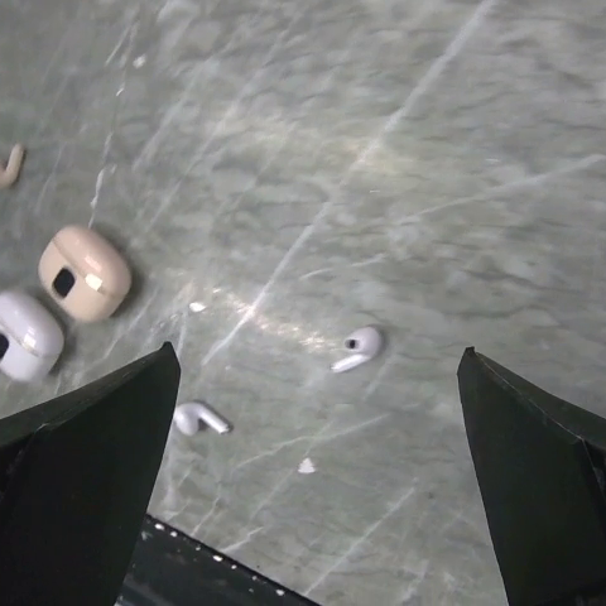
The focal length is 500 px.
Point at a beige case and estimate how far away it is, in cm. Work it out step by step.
Position in the image: (85, 274)
Edges: (50, 240), (116, 306)
Apparent size = sqrt((116 - 50)^2 + (306 - 240)^2) = 93 px
Actual size ≈ 5.3 cm
Distance = focal length * actual size / apparent size = 500 * 5.3 / 93 = 28.5 cm
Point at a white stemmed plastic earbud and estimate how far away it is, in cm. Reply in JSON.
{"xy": [365, 344], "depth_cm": 24.0}
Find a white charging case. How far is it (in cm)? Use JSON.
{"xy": [19, 335], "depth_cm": 29.0}
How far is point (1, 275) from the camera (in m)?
0.321
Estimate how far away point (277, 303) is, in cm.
26.6
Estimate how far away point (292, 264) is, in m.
0.262
